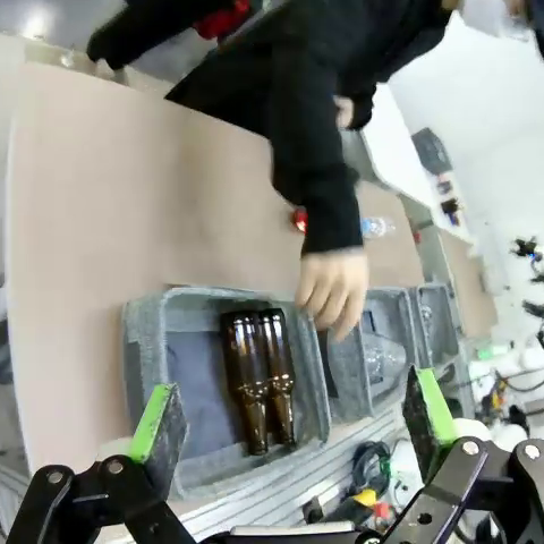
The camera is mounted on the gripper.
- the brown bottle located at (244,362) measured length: 0.194 m
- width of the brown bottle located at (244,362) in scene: 0.051 m
